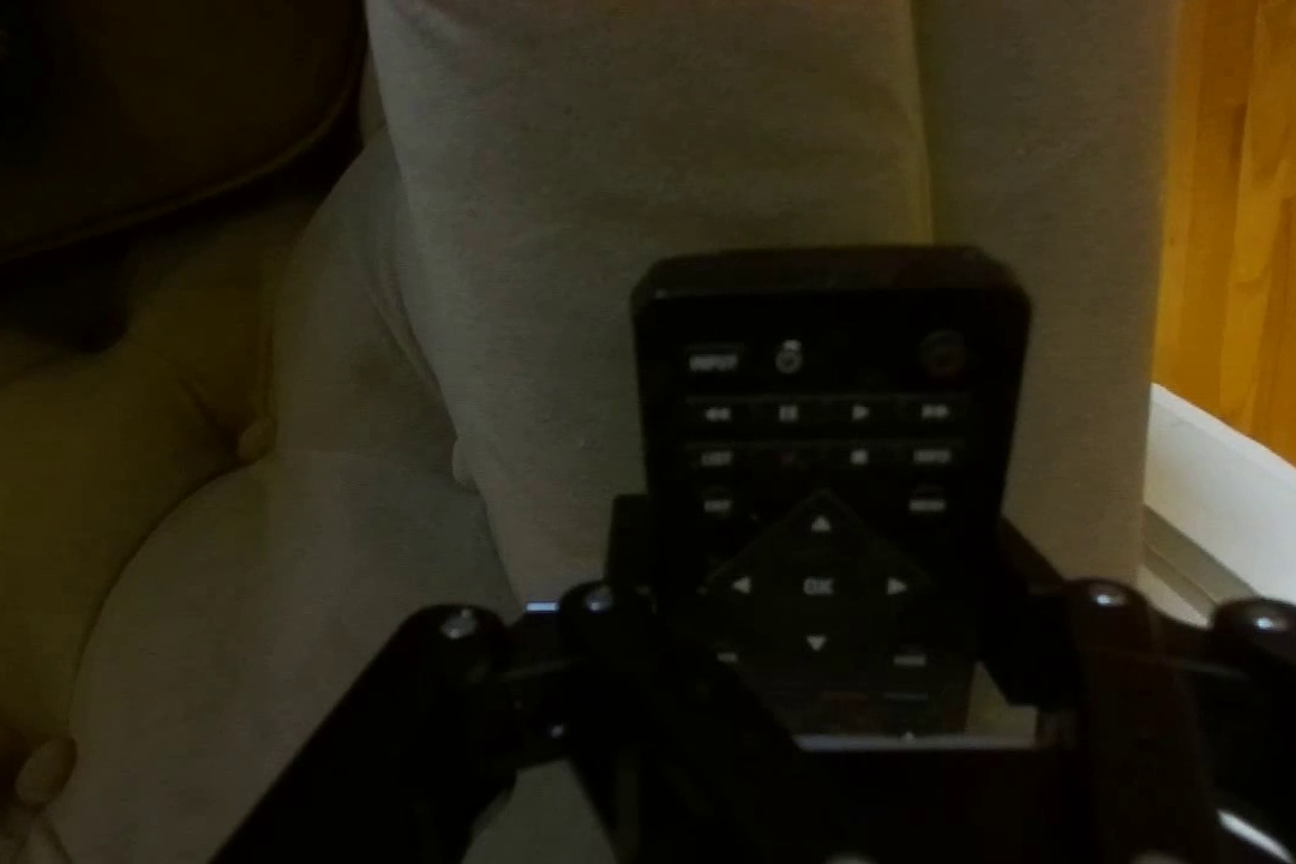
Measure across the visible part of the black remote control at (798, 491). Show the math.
Actual size ≈ 5.4 cm
Opposite edges: (648, 491), (1002, 491)
Size in the image = 1002 − 648 = 354 px
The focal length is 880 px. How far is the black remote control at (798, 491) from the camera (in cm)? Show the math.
Depth = focal length × actual size / size in the image = 880 × 5.4 / 354 = 13.4 cm
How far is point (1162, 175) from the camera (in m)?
0.198
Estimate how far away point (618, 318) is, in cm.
15.3
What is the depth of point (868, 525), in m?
0.138
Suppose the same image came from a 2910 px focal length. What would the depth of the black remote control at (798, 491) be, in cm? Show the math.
Depth = focal length × actual size / size in the image = 2910 × 5.4 / 354 = 44.4 cm
